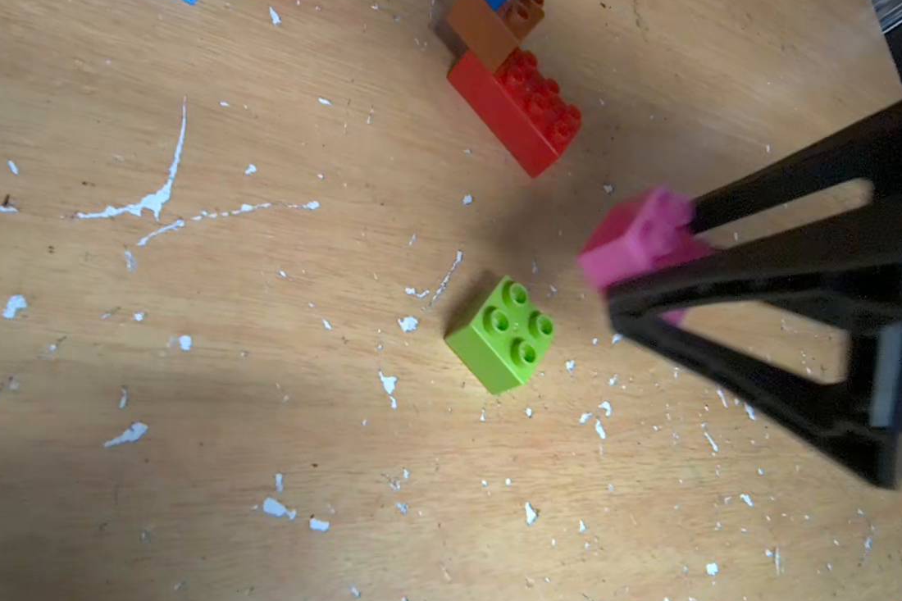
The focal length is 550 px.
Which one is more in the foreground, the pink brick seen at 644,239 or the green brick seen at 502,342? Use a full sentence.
Looking at the pink brick seen at 644,239 and the green brick seen at 502,342, the camera sits closer to the pink brick.
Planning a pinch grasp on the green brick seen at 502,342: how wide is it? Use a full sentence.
The estimated width of the green brick seen at 502,342 is 1.4in.
